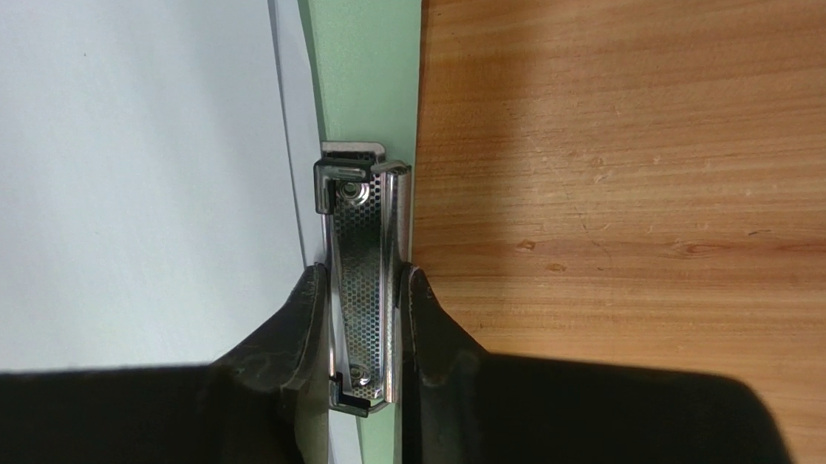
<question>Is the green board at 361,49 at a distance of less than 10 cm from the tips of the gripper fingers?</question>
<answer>Yes.</answer>
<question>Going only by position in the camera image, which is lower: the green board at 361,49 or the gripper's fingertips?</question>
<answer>The gripper's fingertips.</answer>
